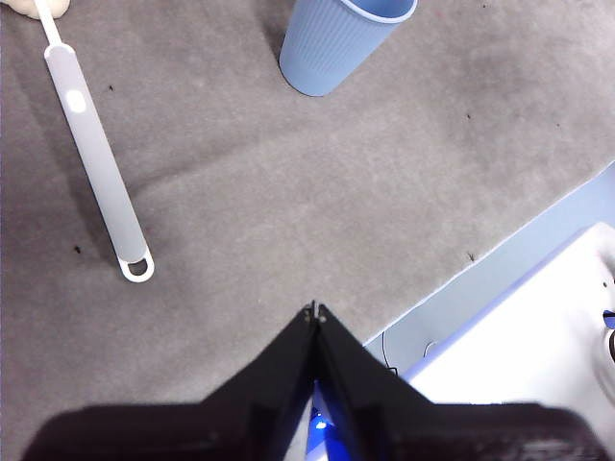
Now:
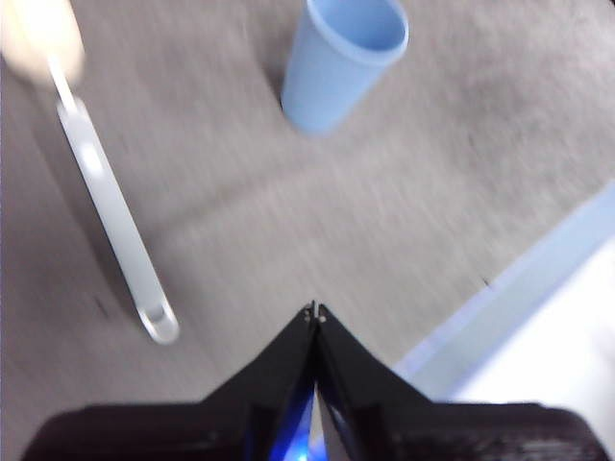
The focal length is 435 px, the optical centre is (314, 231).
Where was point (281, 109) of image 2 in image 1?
[278, 67]
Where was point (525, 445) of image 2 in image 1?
on the gripper
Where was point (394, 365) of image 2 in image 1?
[376, 334]
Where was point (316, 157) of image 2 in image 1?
[311, 119]
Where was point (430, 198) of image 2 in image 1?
[423, 170]
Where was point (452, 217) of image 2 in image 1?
[443, 191]
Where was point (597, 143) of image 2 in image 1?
[592, 129]
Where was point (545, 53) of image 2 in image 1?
[549, 34]
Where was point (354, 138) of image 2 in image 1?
[350, 104]
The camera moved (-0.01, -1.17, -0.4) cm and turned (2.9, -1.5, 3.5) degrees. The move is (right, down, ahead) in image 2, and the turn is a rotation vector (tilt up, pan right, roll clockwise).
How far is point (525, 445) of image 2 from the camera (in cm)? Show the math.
Same point in image 1: it moves with the camera, so can't triangulate
Estimated depth: about 5.2 cm
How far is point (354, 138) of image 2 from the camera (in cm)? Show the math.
Same point in image 1: (350, 104)
Lens distortion: small
Corrected for the turn = (350, 104) rotated by (-2.9, 1.5, -3.5) degrees = (354, 125)
Disparity in y = 125 - 138 = -13 px
Pixels from centre = 125 - 231 = -106 px
Depth = (focal length * move down - pixels from centre * move ahead) / disparity = (435 * (-1.17) - (-106) * (-0.4)) / (-13) = (-508.95 - 42.4) / (-13) = -551.35 / (-13) = 42.4 cm
